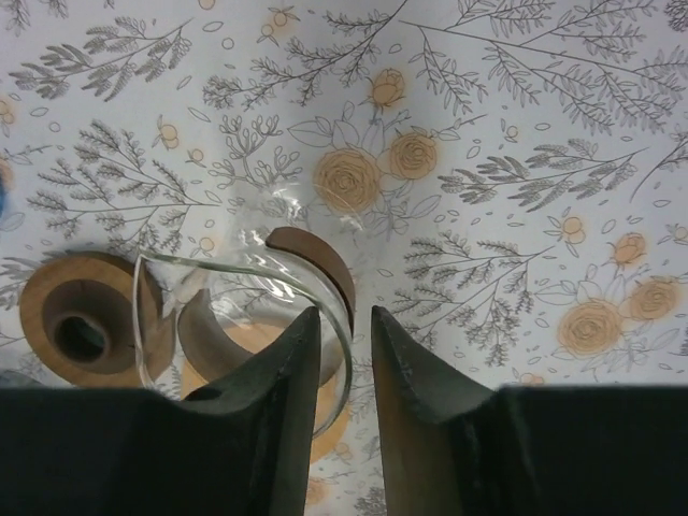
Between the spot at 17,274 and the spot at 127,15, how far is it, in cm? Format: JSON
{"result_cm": 18.3}

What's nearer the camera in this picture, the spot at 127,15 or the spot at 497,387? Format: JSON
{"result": "spot at 127,15"}

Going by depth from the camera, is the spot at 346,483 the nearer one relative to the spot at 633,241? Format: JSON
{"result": false}

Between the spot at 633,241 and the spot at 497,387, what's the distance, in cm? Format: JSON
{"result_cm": 12.6}

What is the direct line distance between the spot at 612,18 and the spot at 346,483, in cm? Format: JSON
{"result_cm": 34.3}

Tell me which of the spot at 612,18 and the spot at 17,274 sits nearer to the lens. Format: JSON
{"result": "spot at 612,18"}

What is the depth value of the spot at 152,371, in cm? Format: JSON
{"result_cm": 28.5}

